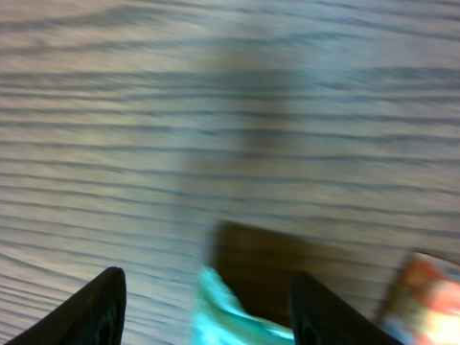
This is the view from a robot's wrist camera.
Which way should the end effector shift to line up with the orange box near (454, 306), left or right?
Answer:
Right
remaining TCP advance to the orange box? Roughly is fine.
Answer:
Approximately 1 cm
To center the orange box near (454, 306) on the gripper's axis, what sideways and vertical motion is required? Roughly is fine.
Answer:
Right: 9 cm, down: 2 cm
